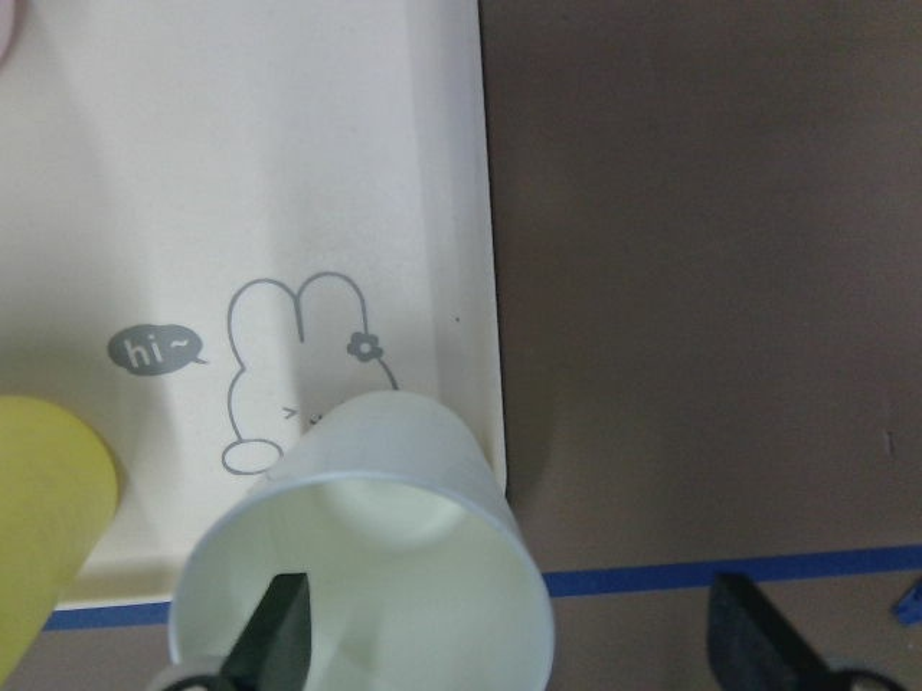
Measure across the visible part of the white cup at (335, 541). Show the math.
Physical size ≈ 6.7 cm
Opposite edges: (200, 541), (522, 541)
Size in the image = 522 − 200 = 322 px
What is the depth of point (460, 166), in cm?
19.1
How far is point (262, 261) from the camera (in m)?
0.197
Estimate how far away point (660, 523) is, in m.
0.226
